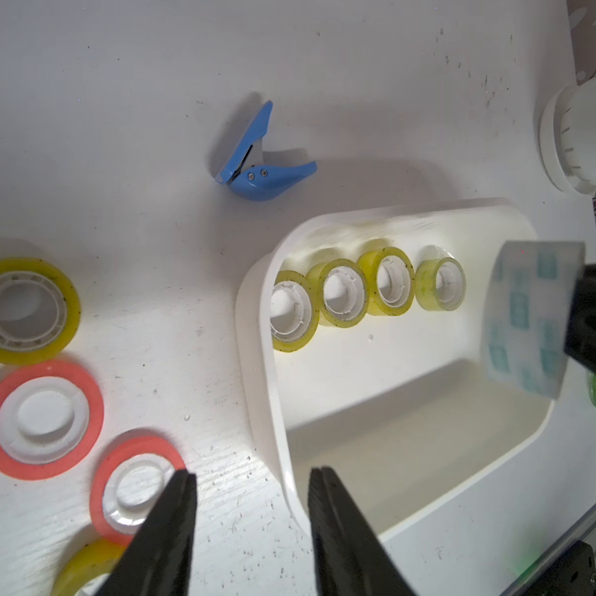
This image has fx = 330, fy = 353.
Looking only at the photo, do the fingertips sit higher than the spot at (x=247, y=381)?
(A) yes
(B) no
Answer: B
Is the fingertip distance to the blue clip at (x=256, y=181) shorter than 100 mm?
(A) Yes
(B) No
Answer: B
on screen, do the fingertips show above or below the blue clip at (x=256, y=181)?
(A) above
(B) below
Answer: B
